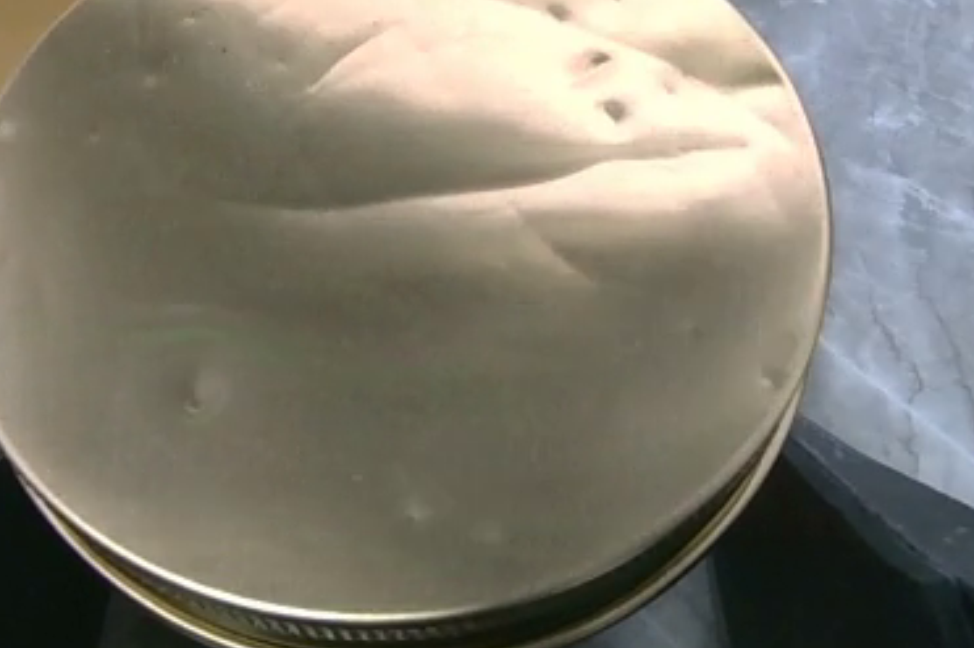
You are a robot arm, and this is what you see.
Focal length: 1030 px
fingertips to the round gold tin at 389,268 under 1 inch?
No.

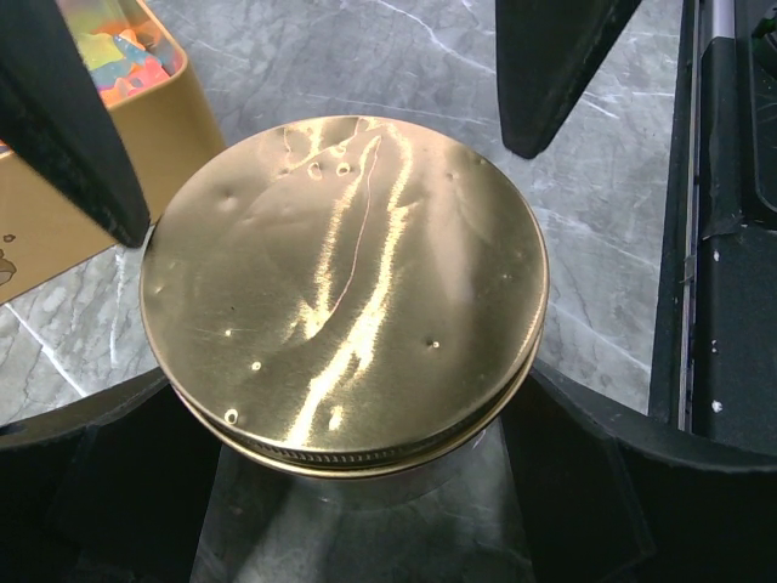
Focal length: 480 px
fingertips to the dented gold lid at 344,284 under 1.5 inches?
No.

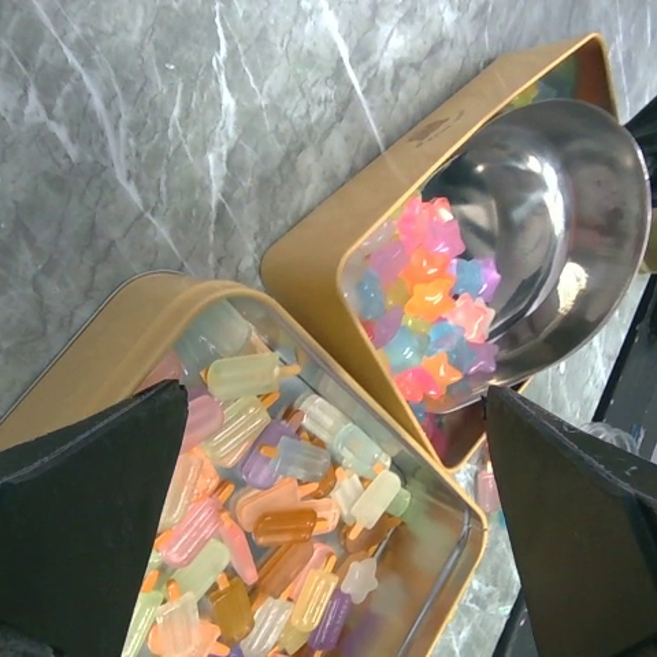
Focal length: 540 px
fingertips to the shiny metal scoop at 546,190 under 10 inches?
Yes.

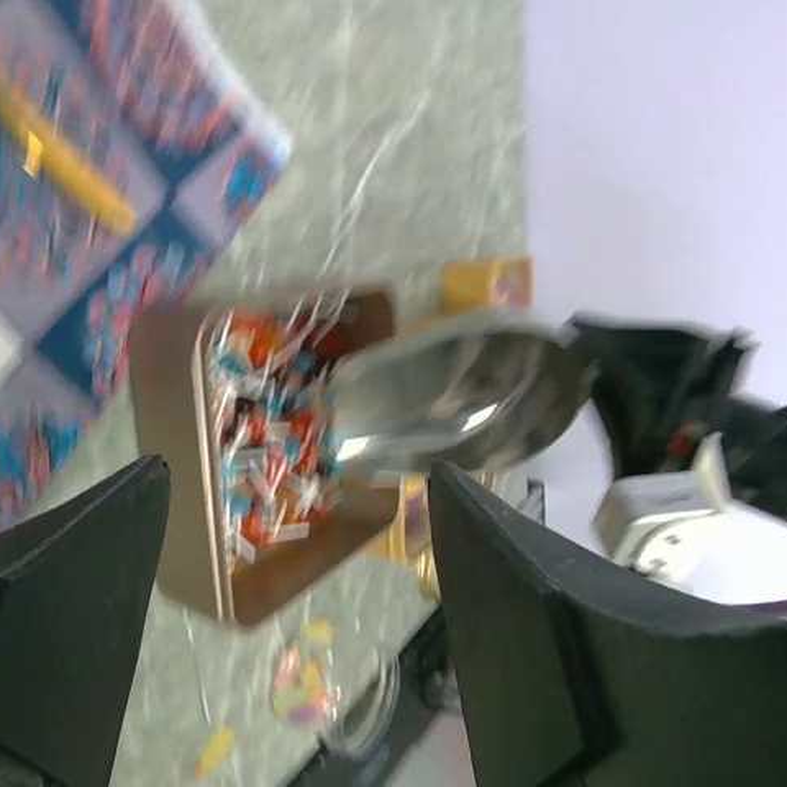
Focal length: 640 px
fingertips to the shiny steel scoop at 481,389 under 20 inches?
Yes.

